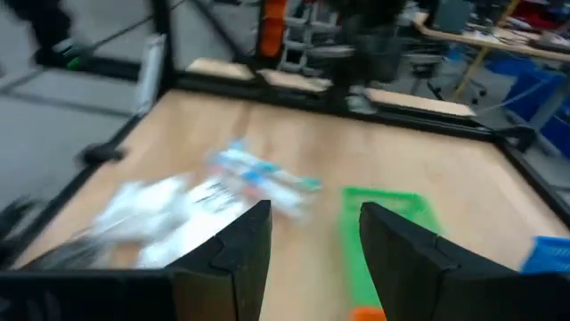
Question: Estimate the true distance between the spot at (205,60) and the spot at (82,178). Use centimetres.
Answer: 47 centimetres

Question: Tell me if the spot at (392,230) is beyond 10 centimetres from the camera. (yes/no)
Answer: no

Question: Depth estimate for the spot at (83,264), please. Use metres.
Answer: 0.29 metres

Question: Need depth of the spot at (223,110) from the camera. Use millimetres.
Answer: 594 millimetres

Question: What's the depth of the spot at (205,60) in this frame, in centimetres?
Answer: 76 centimetres

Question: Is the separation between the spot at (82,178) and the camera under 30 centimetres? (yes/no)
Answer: no

